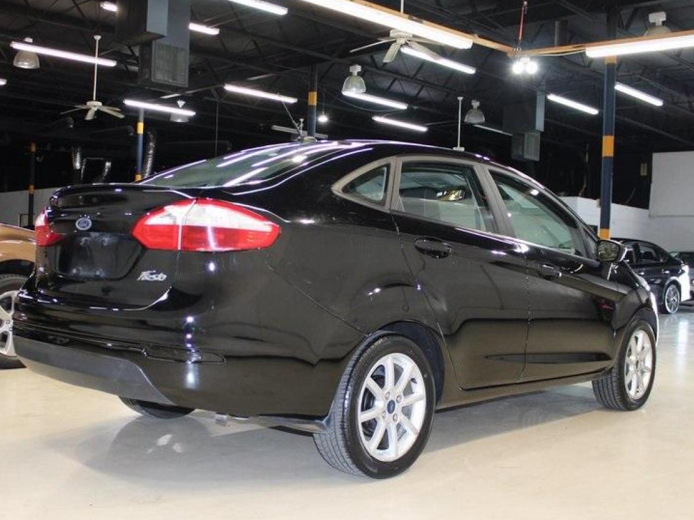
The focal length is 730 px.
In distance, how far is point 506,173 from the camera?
3.75m

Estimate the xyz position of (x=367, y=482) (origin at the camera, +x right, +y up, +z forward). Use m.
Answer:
(0.08, -0.89, 2.90)

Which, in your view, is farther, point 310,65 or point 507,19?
point 310,65

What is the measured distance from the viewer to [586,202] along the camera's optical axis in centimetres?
1997

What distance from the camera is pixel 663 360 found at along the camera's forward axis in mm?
7023

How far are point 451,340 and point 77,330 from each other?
154 cm

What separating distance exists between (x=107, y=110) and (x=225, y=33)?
11.0ft

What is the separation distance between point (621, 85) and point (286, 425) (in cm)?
1351

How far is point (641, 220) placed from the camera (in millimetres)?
25025

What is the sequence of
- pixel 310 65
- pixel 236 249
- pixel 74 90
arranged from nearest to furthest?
pixel 236 249, pixel 310 65, pixel 74 90

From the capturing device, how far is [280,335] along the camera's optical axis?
2.52 metres

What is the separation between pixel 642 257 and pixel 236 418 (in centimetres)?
1183

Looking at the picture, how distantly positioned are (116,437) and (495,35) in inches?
507

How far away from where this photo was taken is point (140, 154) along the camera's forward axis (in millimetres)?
17838

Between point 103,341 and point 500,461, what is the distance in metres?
1.87

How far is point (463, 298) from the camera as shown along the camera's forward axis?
10.5 feet

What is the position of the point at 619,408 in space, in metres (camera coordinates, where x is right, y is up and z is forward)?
(1.65, -0.91, 4.53)

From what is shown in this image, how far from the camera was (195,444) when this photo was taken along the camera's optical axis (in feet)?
11.0

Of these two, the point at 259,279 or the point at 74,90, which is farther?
the point at 74,90

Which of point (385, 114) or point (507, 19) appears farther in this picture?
point (385, 114)

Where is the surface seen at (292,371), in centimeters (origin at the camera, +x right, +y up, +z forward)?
(-19, -40, 255)

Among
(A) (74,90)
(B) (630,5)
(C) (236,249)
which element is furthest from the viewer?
(A) (74,90)

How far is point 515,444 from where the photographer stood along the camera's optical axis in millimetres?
3646
